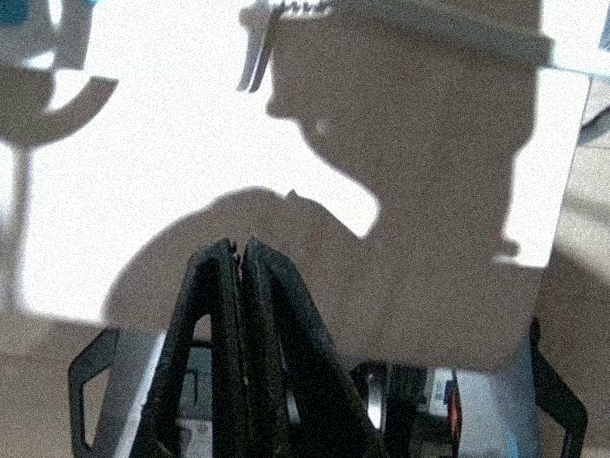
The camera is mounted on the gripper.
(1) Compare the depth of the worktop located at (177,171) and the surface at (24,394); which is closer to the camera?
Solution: The worktop located at (177,171).
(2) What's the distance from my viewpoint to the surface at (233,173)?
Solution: About 20.5 cm.
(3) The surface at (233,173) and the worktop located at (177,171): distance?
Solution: About 1.7 cm.
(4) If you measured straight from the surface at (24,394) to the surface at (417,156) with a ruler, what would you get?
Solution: About 103.4 cm.
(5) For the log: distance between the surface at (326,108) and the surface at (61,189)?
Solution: About 8.6 cm.
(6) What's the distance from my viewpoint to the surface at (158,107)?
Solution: About 20.1 cm.
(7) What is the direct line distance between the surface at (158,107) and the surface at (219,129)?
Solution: About 2.0 cm.
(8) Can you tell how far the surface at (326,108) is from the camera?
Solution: About 20.1 cm.
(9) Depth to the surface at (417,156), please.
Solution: About 20.6 cm.
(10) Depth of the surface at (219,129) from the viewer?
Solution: About 20.2 cm.
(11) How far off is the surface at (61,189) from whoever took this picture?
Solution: About 20.4 cm.
